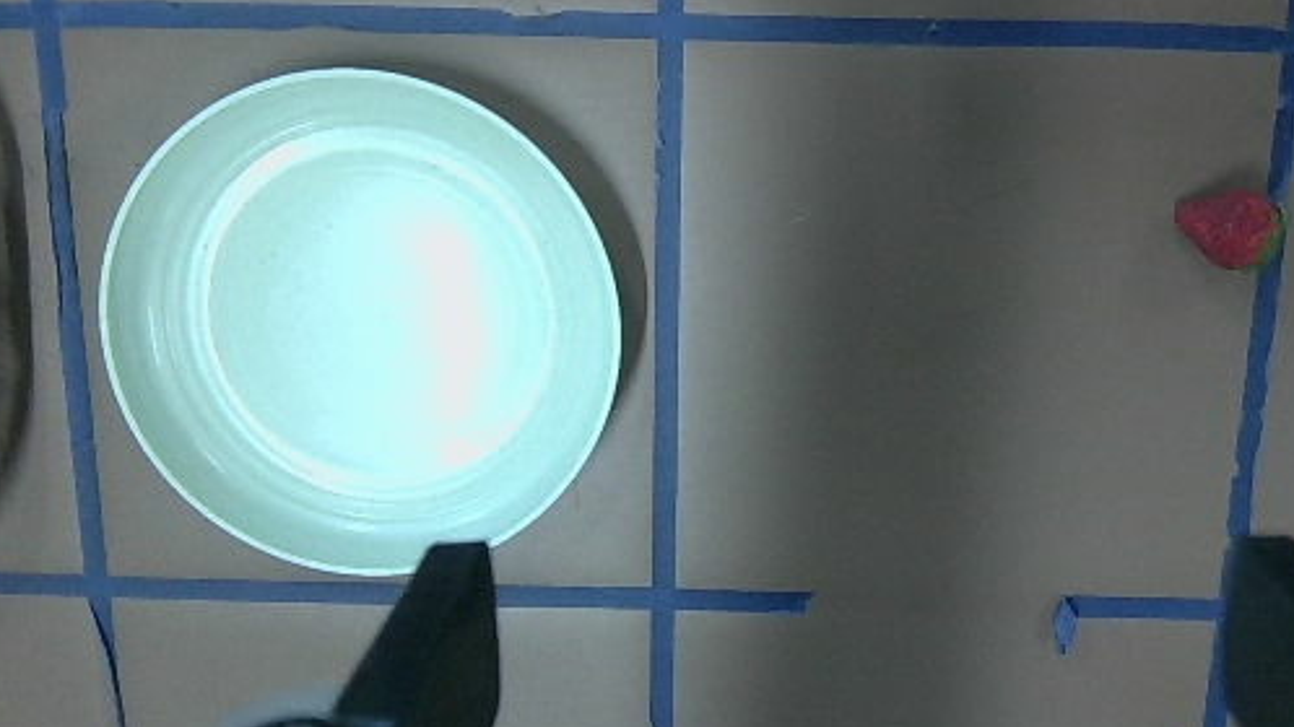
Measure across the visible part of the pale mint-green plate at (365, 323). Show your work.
True span: about 19.9 cm
Edge pixels: (117, 395), (601, 242)
Span in the image = sqrt((601 - 117)^2 + (395 - 242)^2) = 508 px
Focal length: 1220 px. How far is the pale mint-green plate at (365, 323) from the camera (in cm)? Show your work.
Depth = focal length * true span / span in the image = 1220 * 19.9 / 508 = 47.8 cm
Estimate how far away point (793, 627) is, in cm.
51.5
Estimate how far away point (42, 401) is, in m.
0.49
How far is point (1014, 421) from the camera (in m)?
0.50
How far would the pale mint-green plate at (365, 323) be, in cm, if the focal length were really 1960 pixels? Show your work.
Depth = focal length * true span / span in the image = 1960 * 19.9 / 508 = 76.8 cm
